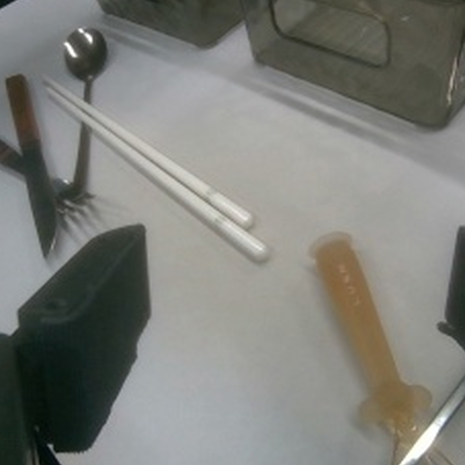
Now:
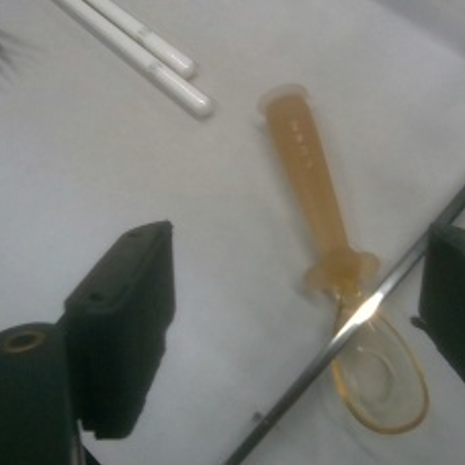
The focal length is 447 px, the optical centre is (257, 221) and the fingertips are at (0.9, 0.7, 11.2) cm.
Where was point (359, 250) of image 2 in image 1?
[410, 383]
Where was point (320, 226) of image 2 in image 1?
[371, 360]
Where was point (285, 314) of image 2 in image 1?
[343, 448]
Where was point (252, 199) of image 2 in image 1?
[307, 336]
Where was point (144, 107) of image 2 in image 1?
[210, 255]
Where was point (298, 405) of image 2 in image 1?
out of view
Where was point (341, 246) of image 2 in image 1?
[392, 379]
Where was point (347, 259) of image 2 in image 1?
[399, 391]
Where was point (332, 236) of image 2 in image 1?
[383, 369]
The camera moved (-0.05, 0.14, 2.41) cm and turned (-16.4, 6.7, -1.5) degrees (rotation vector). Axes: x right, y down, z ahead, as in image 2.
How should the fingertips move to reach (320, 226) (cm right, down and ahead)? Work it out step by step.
Same point in image 1: (371, 360)
Lens distortion: small
Corrected for the turn = (371, 360) rotated by (16.4, -6.7, 1.5) degrees = (311, 228)
Shift in x = 311 - 320 = -9 px, too small to triangulate
Depth ~ 16.4 cm
Right of the camera = (x - centre x) * depth / focal length = (320 - 257) * 16.4 / 447 = 2.3 cm
Down from the camera = (y - centre y) * depth / focal length = (226 - 221) * 16.4 / 447 = 0.2 cm
From the fingertips = (right, down, depth) - fingertips = (2.3, 0.2, 16.4) - (0.9, 0.7, 11.2) = (1.4, -0.5, 5.2) cm
Between the fingers? no
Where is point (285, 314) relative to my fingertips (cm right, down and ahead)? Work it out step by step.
Same point in image 1: (343, 448)
Lens distortion: small, but the shift is too small to rely on once the turn is undone
Depth ~ 16.2 cm
Right of the camera = (x - centre x) * depth / focal length = (285 - 257) * 16.2 / 447 = 1.0 cm
Down from the camera = (y - centre y) * depth / focal length = (314 - 221) * 16.2 / 447 = 3.4 cm
From the fingertips = (right, down, depth) - fingertips = (1.0, 3.4, 16.2) - (0.9, 0.7, 11.2) = (0.1, 2.7, 5.0) cm
Between the fingers? no
